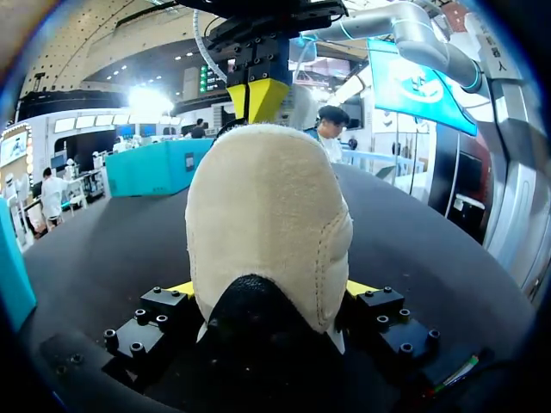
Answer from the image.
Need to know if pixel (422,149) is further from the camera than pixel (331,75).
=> no
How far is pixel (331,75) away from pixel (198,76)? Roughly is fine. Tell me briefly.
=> roughly 4537 mm
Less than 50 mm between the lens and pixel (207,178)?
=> no
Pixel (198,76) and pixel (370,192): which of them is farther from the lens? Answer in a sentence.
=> The more distant is pixel (198,76).
